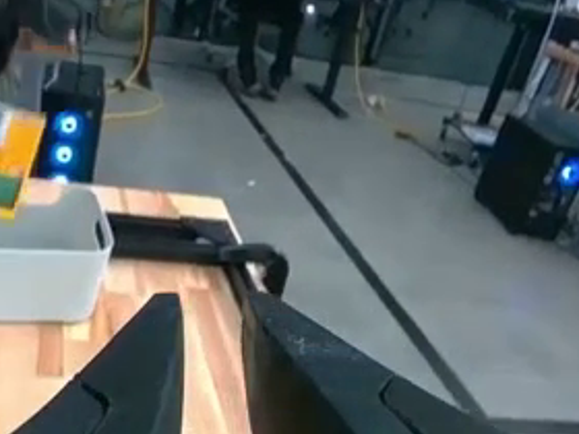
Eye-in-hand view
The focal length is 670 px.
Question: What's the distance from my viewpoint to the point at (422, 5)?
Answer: ~519.1 centimeters

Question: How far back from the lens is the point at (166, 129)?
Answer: ~363.3 centimeters

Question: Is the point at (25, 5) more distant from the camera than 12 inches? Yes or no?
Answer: Yes

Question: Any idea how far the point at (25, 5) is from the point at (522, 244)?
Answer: ~322.9 centimeters

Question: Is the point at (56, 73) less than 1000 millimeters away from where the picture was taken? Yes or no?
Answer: No

